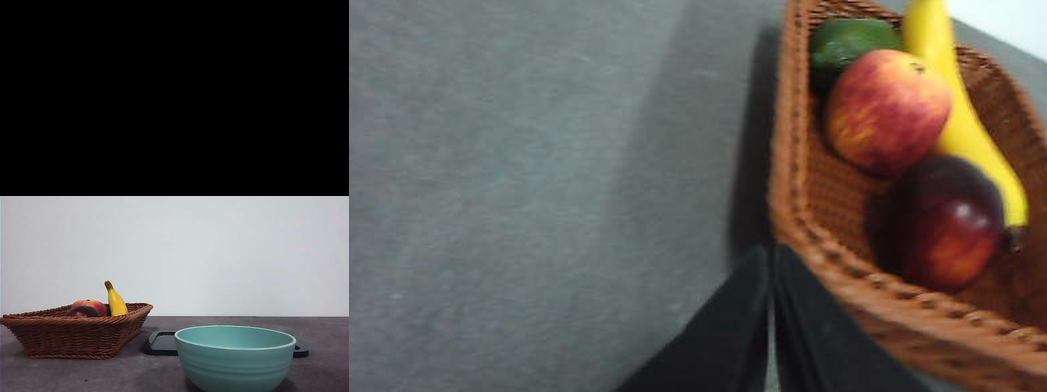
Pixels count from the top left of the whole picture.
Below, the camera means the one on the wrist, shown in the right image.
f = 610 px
Operator: What's the approach distance from the fingertips to the plum at [943, 222]?
A: 14.2 cm
B: 30.2 cm
C: 6.7 cm
D: 3.1 cm
Robot: A: 14.2 cm
Operator: What's the approach distance from the fingertips to the red-orange apple at [885, 111]?
A: 21.2 cm
B: 64.7 cm
C: 37.1 cm
Robot: A: 21.2 cm
Operator: What's the approach distance from the fingertips to the brown wicker basket at [829, 212]?
A: 18.4 cm
B: 37.3 cm
Robot: A: 18.4 cm
Operator: left or right of the gripper, the red-orange apple at [885, 111]?
A: left
B: right
Robot: B: right
